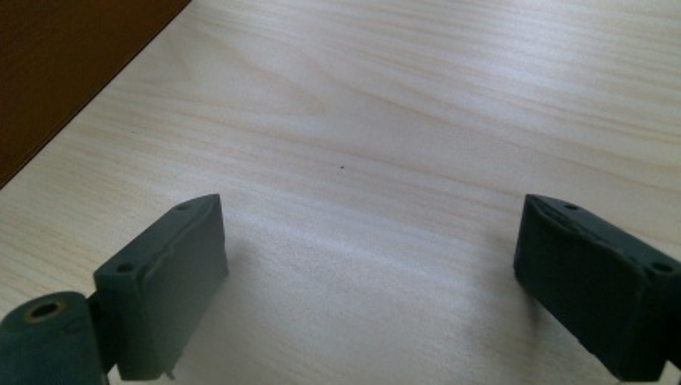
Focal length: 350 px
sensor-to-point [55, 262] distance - 12.4 cm.
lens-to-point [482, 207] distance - 12.7 cm.
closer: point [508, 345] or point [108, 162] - Point [508, 345].
